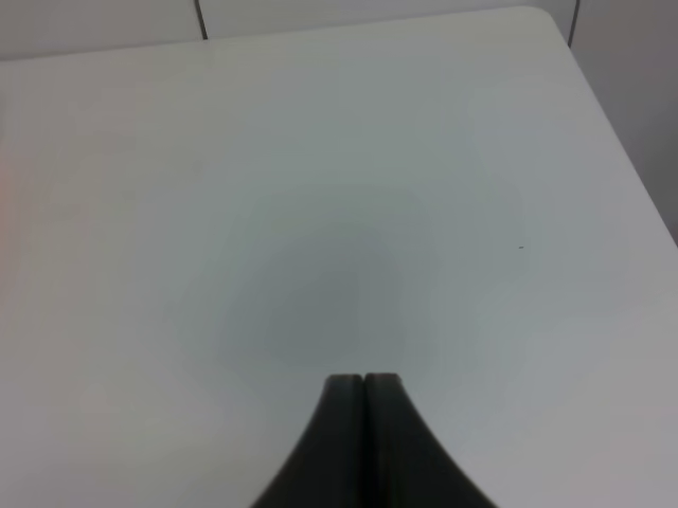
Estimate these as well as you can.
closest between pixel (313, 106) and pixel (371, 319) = pixel (371, 319)
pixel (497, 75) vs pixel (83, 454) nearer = pixel (83, 454)
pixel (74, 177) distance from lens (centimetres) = 55.3
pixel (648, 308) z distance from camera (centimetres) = 42.5
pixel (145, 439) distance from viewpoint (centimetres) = 38.8
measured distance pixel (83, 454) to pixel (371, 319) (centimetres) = 19.7
